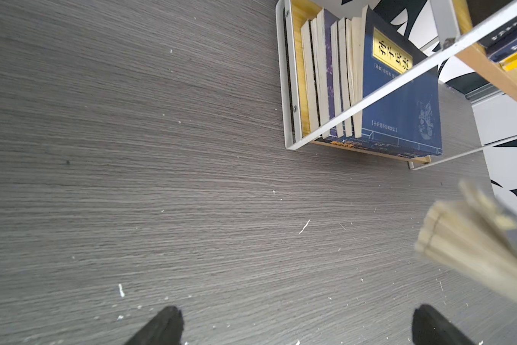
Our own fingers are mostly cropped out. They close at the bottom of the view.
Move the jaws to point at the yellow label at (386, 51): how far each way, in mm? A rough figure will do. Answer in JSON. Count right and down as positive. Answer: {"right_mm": 109, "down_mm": -75}
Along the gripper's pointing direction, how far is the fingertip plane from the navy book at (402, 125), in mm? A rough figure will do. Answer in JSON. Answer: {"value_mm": 241}
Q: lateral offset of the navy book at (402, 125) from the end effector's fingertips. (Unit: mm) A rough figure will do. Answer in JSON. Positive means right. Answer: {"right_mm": 133}
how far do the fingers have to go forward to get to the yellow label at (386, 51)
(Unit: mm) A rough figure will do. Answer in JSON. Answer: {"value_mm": 263}
